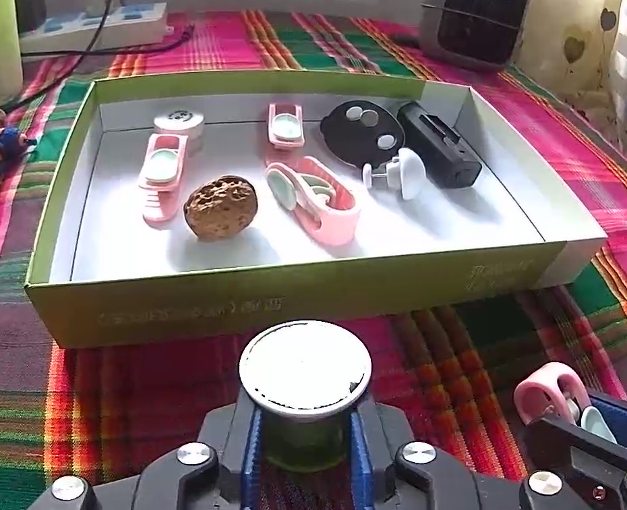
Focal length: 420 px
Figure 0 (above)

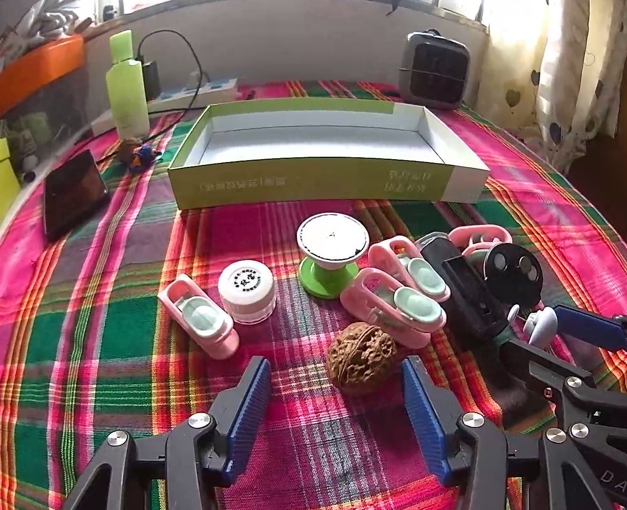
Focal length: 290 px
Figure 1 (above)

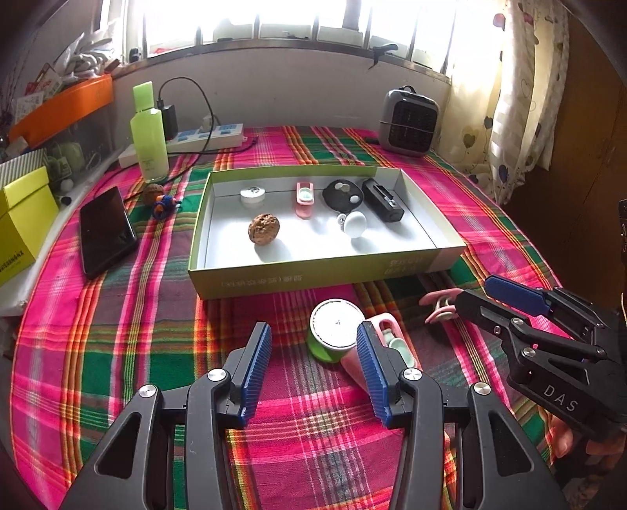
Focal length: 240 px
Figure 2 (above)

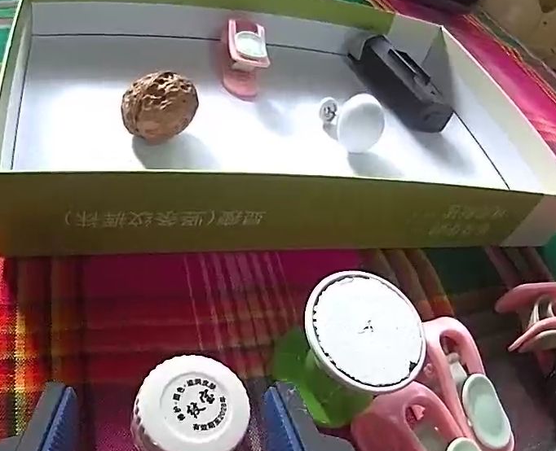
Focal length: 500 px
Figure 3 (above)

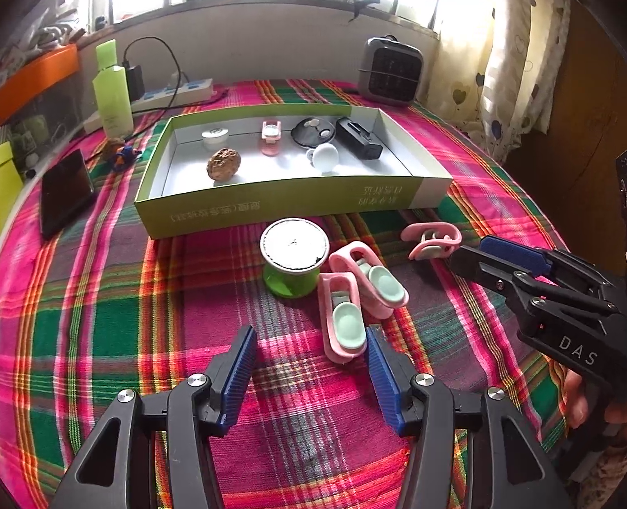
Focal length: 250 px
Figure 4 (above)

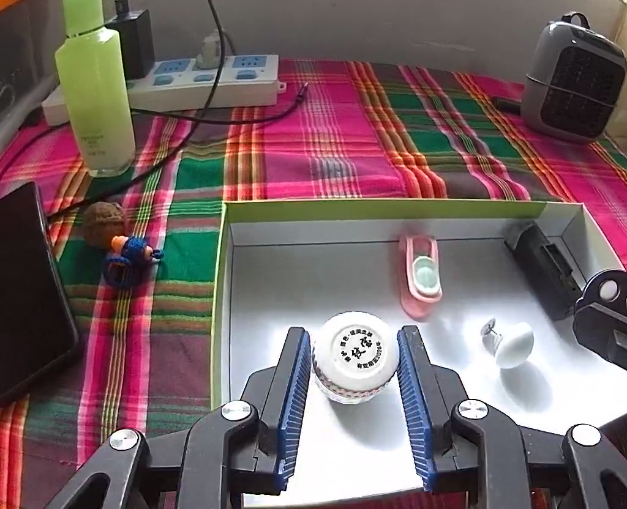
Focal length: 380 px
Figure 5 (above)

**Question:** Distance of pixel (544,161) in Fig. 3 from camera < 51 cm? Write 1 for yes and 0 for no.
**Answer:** 1

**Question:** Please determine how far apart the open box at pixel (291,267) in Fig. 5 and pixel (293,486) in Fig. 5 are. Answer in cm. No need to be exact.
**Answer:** 12

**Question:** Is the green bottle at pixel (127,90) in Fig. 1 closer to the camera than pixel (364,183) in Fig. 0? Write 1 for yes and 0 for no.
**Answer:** 0

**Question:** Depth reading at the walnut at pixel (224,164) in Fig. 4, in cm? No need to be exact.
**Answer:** 18

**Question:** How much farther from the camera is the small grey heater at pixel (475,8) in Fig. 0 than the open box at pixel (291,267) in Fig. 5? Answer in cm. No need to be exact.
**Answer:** 14

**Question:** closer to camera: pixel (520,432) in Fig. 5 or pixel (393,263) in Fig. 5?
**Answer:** pixel (520,432) in Fig. 5

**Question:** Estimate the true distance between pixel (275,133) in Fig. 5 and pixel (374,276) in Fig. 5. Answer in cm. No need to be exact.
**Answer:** 15

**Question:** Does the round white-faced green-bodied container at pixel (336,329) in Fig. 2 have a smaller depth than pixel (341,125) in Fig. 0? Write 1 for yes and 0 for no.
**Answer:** 1

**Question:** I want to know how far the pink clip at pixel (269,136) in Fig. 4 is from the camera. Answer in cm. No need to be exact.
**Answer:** 21

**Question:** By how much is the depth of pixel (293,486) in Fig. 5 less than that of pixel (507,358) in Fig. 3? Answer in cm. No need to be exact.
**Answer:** 3

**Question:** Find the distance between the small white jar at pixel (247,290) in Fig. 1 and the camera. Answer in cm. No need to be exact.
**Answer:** 13

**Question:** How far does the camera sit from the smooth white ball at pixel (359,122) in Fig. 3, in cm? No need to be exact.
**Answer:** 21

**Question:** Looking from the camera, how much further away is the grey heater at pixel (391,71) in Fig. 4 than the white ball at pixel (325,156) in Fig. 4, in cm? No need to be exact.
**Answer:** 14

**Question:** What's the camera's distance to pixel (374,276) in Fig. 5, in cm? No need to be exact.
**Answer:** 21

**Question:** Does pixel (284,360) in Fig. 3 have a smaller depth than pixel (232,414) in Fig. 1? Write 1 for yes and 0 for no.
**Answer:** 0

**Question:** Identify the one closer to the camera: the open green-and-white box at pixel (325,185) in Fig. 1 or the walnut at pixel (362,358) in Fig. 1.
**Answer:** walnut

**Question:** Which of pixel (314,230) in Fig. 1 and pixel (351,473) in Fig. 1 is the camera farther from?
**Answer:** pixel (314,230) in Fig. 1

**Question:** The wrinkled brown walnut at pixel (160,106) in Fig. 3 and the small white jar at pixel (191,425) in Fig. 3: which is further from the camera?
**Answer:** wrinkled brown walnut

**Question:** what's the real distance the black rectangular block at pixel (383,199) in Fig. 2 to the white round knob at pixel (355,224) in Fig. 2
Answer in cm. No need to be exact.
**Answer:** 6

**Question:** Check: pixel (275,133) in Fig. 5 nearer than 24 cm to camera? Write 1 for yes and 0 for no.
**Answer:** 0

